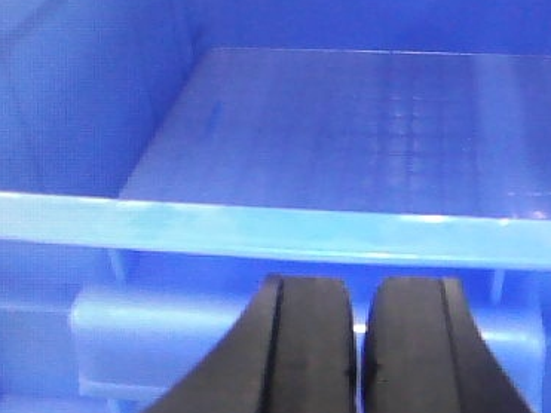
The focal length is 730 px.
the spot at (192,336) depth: 18 centimetres
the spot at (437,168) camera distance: 43 centimetres
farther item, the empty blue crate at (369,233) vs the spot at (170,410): The empty blue crate at (369,233)
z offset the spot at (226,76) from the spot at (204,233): 37 centimetres
